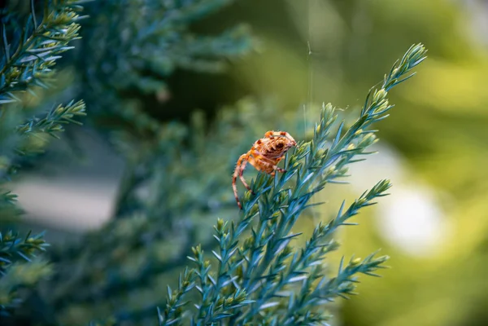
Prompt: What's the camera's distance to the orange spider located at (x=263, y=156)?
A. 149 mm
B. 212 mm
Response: B

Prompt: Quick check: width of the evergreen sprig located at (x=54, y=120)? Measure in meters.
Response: 0.008 m

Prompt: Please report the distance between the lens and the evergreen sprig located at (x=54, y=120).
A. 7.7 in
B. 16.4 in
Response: A

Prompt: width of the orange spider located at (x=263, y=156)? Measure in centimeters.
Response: 1.2 cm

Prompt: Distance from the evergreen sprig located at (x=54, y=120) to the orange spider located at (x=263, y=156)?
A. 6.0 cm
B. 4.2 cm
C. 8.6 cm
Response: A

